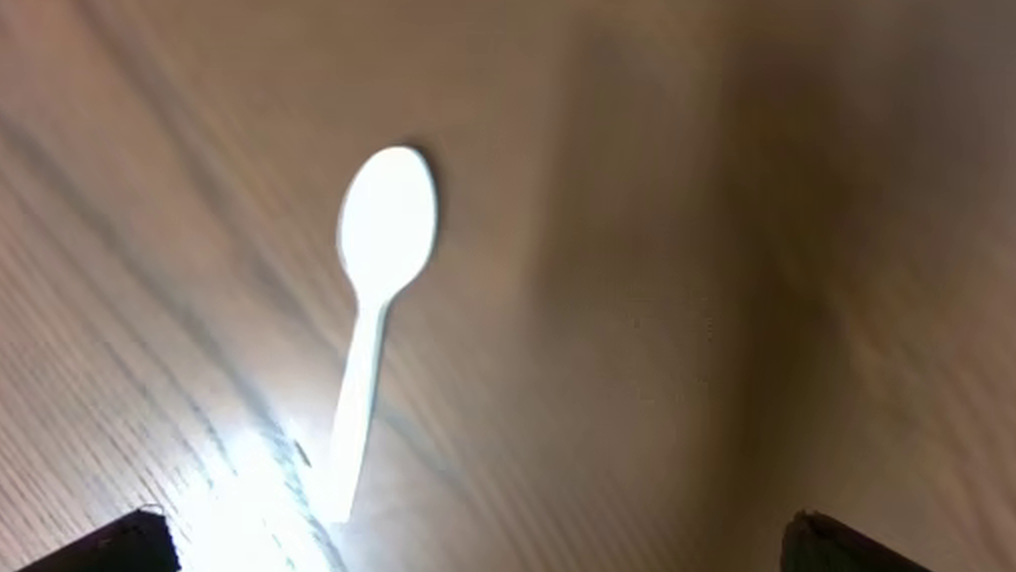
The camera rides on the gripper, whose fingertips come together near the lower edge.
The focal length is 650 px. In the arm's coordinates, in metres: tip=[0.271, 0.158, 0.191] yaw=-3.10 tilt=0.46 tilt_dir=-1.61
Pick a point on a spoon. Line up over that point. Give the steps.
Spoon: at (389, 207)
Spot straight below the gripper: (451, 396)
Error right in the image ≈ -0.029 m
Error up in the image ≈ 0.084 m
Image right, in the arm's axes = (cos(yaw), sin(yaw)) = (cos(-3.10), sin(-3.10)) = (-0.999, -0.042)
Image up, in the arm's axes = (-sin(yaw), cos(yaw)) = (0.042, -0.999)
Move = error right × image right + error up × image up = -0.029 × (-0.999, -0.042) + 0.084 × (0.042, -0.999) = (0.032, -0.083) m
New position = tip + move = (0.271, 0.158) + (0.032, -0.083) = (0.303, 0.075) m
Distance to move = √(0.032² + (-0.083)²) = 0.089 m
Lined up before moving (within 0.02 m)? 0.089 ≥ 0.02, so no
